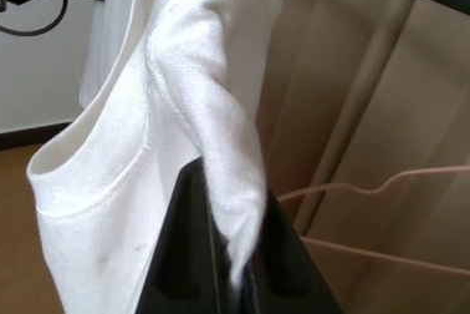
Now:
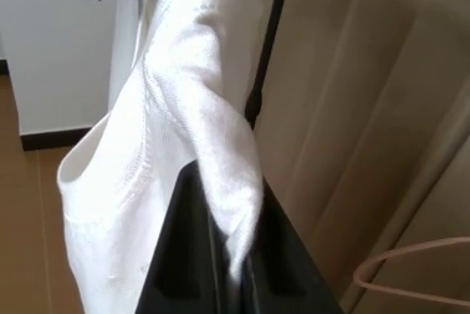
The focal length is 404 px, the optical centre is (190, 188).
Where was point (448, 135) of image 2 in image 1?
[351, 114]
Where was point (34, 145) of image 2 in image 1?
out of view
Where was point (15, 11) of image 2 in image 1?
out of view
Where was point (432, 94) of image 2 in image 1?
[335, 77]
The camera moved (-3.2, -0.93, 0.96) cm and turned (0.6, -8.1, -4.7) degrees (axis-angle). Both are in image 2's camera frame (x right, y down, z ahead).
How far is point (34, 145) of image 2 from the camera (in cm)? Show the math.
In image 1: out of view, so can't triangulate
Depth ≈ 208.2 cm
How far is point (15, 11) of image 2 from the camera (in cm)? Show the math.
In image 1: out of view, so can't triangulate
Depth ≈ 159.6 cm
